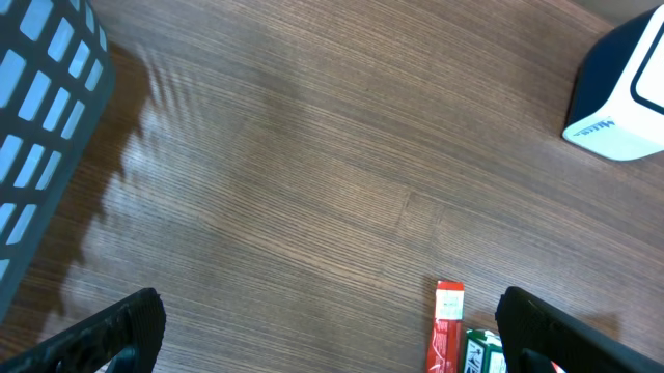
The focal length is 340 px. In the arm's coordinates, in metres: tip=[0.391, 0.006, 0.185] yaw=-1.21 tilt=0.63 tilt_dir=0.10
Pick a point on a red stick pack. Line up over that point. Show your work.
Red stick pack: pixel (446, 335)
Where the gripper would land: (288, 260)
Error right in the picture ~ 0.142 m
Error up in the picture ~ -0.066 m
Picture right, in the arm's axes = (cos(yaw), sin(yaw)) = (cos(-1.21), sin(-1.21)) = (0.353, -0.936)
Picture up, in the arm's axes = (-sin(yaw), cos(yaw)) = (0.936, 0.353)
Move = error right * picture right + error up * picture up = 0.142 * (0.353, -0.936) + (-0.066) * (0.936, 0.353) = (-0.012, -0.156) m
Target = tip + move = (0.391, 0.006) + (-0.012, -0.156) = (0.379, -0.150) m
Distance to move = sqrt((-0.012)**2 + (-0.156)**2) = 0.156 m
Lined up before the move (within 0.02 m)? 0.156 >= 0.02, so no
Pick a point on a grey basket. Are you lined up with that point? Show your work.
Grey basket: pixel (56, 67)
Where the gripper would land: (288, 260)
Error right in the picture ~ -0.140 m
Error up in the picture ~ 0.114 m
Picture right, in the arm's axes = (cos(yaw), sin(yaw)) = (cos(-1.21), sin(-1.21)) = (0.353, -0.936)
Picture up, in the arm's axes = (-sin(yaw), cos(yaw)) = (0.936, 0.353)
Move = error right * picture right + error up * picture up = -0.140 * (0.353, -0.936) + 0.114 * (0.936, 0.353) = (0.057, 0.171) m
Target = tip + move = (0.391, 0.006) + (0.057, 0.171) = (0.448, 0.177) m
Distance to move = sqrt(0.057**2 + 0.171**2) = 0.180 m
Lined up (within 0.02 m)? 0.180 >= 0.02, so no
